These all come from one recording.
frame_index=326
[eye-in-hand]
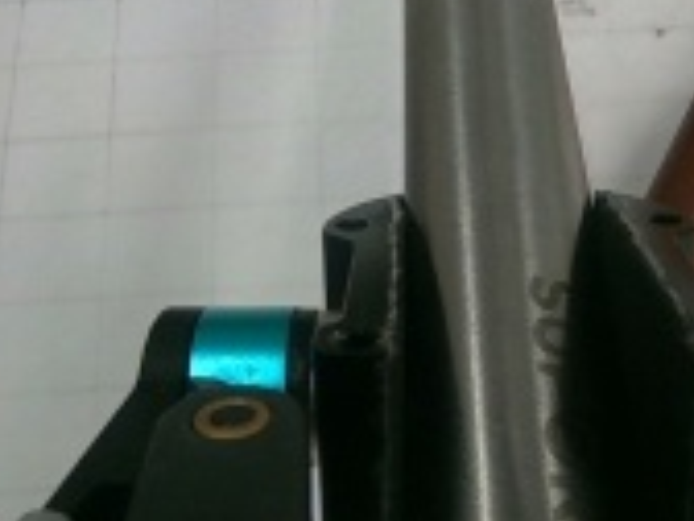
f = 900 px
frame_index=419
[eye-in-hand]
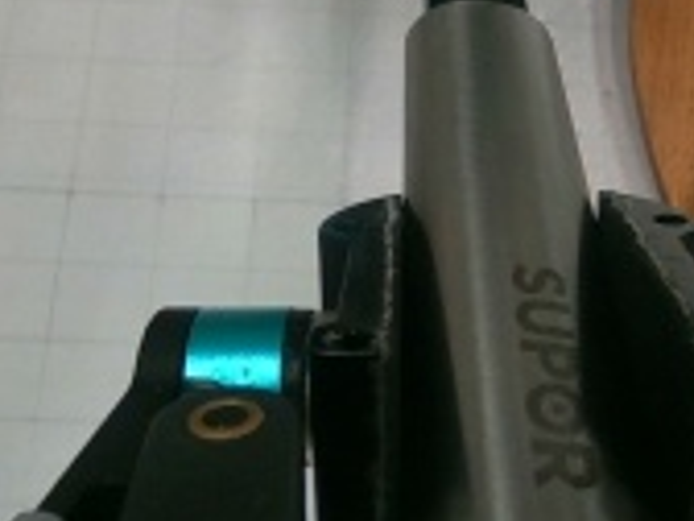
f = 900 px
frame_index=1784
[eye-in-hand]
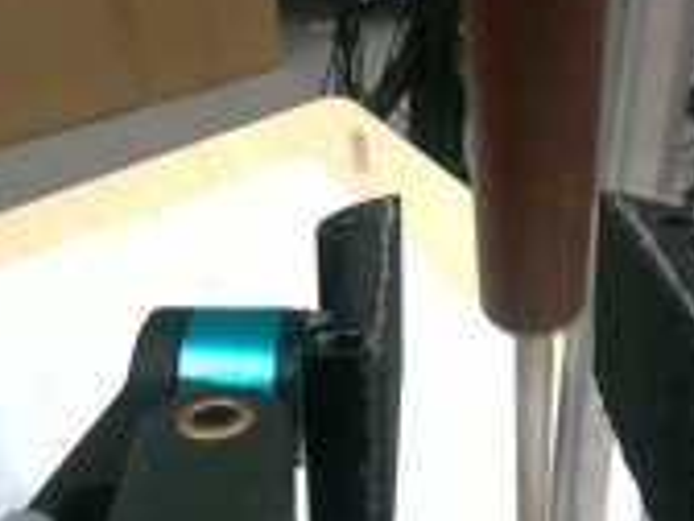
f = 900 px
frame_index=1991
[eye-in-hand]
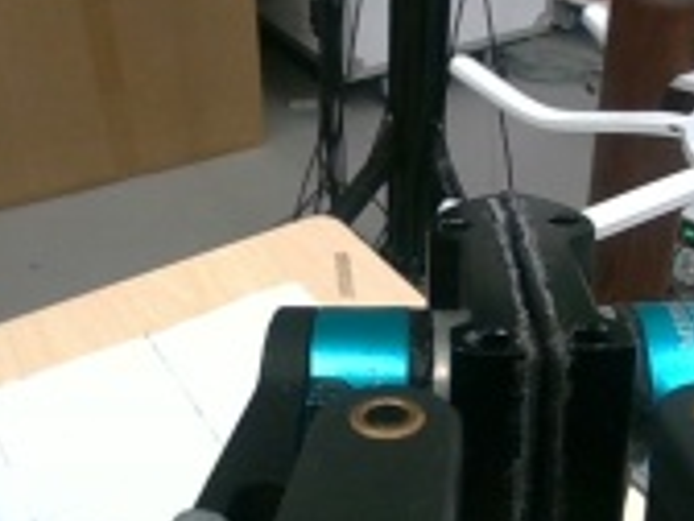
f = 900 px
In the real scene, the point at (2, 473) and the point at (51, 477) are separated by 3.4 centimeters, point to point.
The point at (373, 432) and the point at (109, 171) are 214.7 centimeters apart.
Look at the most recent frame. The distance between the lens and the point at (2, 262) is 188.9 centimeters.
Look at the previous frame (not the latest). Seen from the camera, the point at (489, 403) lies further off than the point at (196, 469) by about 45.9 centimeters.
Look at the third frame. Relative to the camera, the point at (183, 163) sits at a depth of 76.8 centimeters.
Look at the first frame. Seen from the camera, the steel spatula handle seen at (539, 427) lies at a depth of 8.6 centimeters.
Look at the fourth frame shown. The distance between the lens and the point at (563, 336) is 8.3 centimeters.
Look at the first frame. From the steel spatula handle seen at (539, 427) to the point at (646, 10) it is 15.8 centimeters.
